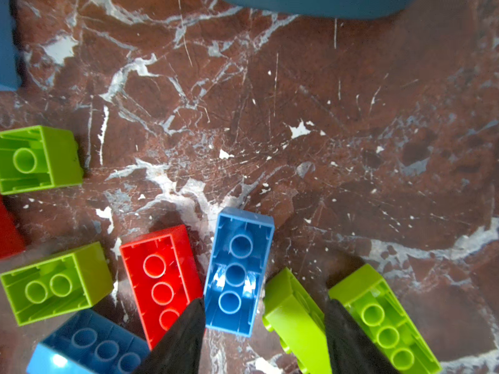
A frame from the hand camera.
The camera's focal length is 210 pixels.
Does a push to the left in the image carry the blue brick near x=239, y=271 toward or away from the red neighbour? Format: JSON
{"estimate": "toward"}
Once the picture is given a quarter turn to the right, is the tipped green brick near x=294, y=320 positioned higher or lower than the red neighbour? Format: JSON
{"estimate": "lower"}
